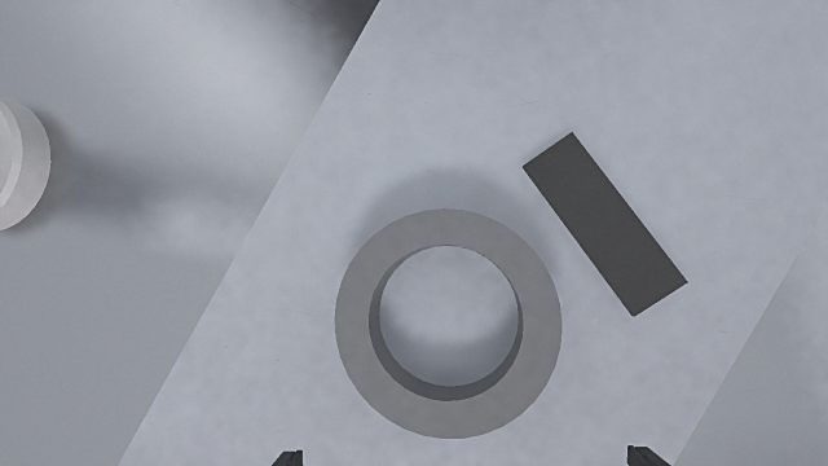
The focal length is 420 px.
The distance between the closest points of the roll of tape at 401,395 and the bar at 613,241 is 24 mm.
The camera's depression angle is 81 deg.
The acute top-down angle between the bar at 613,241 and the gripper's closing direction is 57 deg.
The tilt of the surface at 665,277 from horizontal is 0 deg.
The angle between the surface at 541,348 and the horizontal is 0 deg.
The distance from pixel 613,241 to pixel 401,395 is 133 mm.
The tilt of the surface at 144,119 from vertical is 90 deg.
